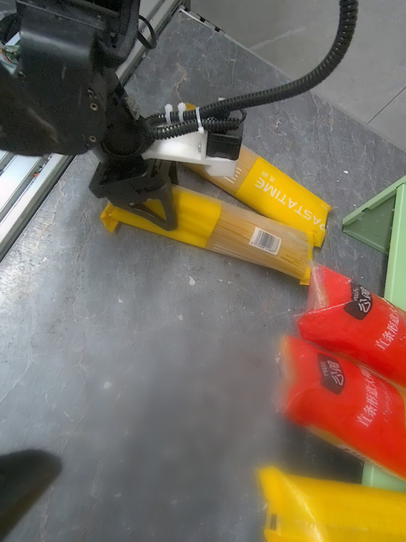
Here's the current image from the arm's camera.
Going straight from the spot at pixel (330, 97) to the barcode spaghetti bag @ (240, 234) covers 47.1cm.
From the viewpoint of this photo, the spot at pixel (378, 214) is 47.2cm away.
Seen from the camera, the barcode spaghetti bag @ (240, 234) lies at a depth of 42.1cm.
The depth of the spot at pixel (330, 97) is 69.4cm.
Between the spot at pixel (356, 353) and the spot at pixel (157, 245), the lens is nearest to the spot at pixel (356, 353).
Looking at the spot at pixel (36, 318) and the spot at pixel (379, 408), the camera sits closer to the spot at pixel (379, 408).
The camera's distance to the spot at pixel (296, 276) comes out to 43.7cm.
